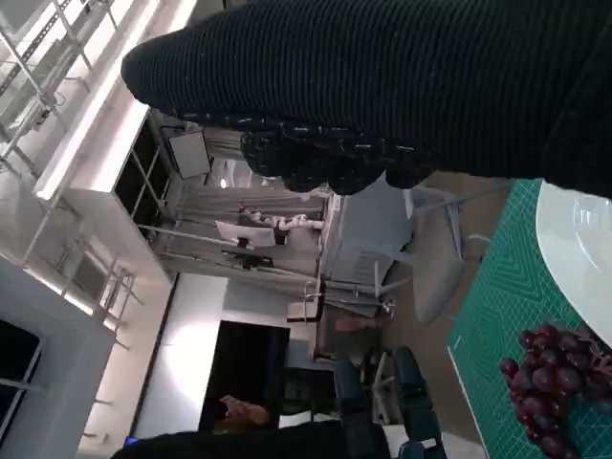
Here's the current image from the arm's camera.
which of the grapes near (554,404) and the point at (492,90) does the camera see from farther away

the grapes near (554,404)

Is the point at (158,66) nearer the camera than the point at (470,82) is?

no

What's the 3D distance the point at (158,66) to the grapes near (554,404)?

418 millimeters

